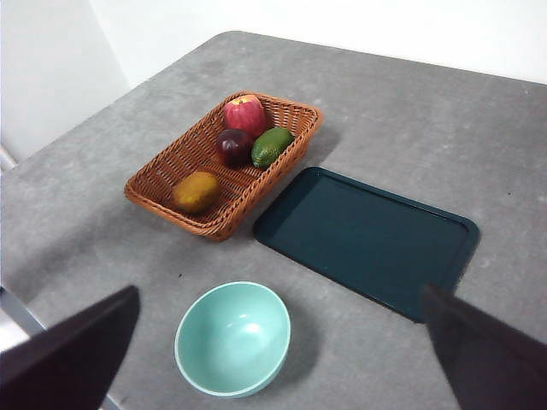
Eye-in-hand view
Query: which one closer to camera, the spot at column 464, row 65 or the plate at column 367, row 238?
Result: plate at column 367, row 238
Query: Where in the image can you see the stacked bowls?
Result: not found
